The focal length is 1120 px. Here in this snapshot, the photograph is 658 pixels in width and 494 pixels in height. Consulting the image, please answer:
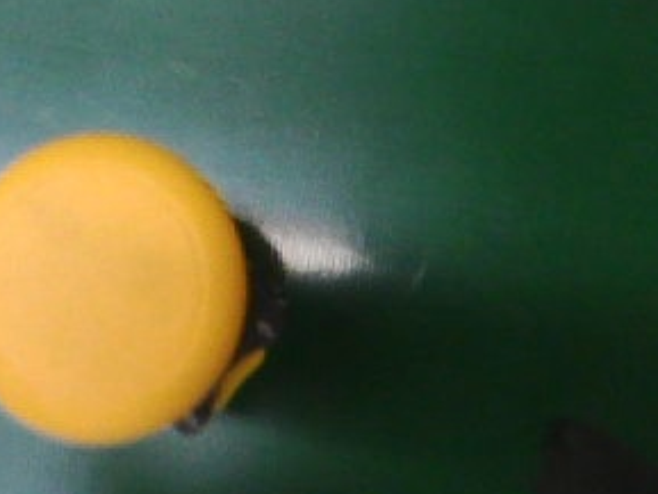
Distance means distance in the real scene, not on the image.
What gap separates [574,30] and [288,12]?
0.05 m

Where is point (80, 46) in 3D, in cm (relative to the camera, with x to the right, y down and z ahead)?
(-4.8, -3.9, 21.3)

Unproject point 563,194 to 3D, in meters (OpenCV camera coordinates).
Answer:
(0.042, -0.010, 0.212)

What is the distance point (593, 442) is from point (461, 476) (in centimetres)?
9.8

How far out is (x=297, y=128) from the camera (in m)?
0.21

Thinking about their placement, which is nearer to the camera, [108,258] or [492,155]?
[108,258]

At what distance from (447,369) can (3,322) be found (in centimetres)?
10.6

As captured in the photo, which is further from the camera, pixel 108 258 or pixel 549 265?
pixel 549 265

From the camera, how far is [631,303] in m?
0.21

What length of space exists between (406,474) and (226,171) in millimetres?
64

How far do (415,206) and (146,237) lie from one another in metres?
0.10

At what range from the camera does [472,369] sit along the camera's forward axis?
8.26 inches

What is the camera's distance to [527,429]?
209 mm

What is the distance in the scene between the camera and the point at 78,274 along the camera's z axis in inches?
4.81

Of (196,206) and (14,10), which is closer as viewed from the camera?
(196,206)

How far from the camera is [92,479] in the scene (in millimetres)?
207

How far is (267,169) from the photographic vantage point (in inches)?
8.34

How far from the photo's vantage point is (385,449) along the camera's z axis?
0.684 feet

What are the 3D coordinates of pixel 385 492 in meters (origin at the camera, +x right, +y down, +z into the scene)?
(0.010, 0.044, 0.208)

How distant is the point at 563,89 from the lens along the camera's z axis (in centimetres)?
21.4

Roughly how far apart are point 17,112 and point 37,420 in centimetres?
10.4
